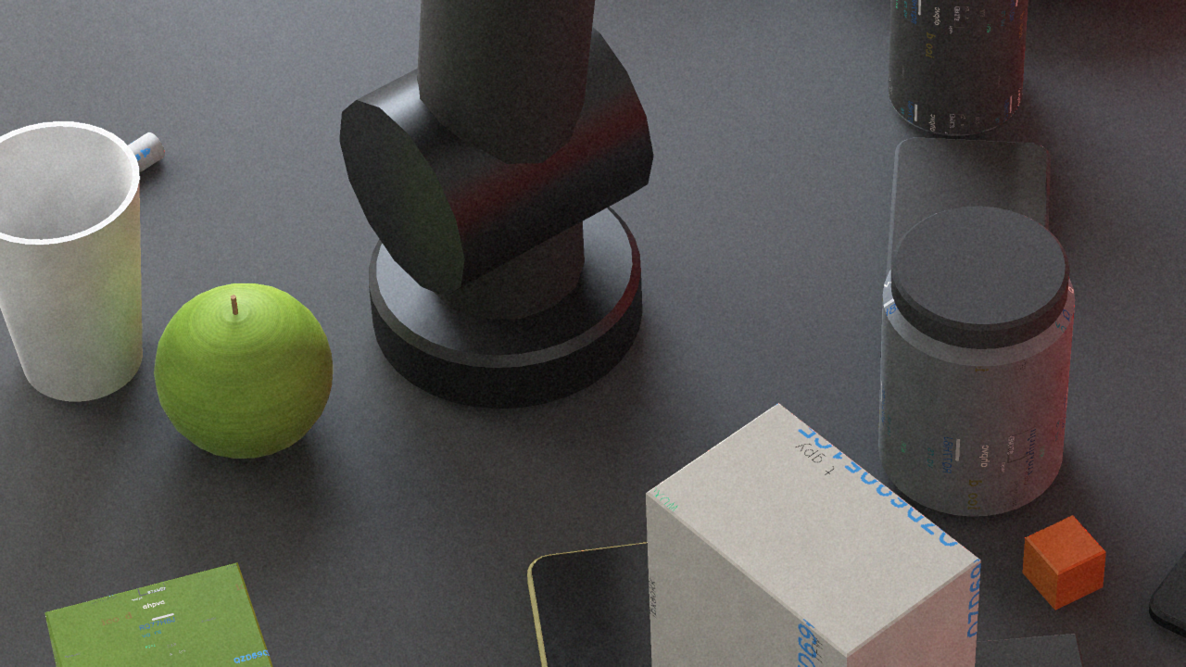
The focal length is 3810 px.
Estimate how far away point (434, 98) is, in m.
1.651
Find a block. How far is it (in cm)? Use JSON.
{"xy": [1064, 562], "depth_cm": 163.8}
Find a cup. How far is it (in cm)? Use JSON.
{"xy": [78, 276], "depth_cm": 169.2}
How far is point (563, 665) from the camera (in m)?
1.630
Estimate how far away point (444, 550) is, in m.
1.688
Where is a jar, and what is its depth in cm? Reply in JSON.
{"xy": [975, 361], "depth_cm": 161.6}
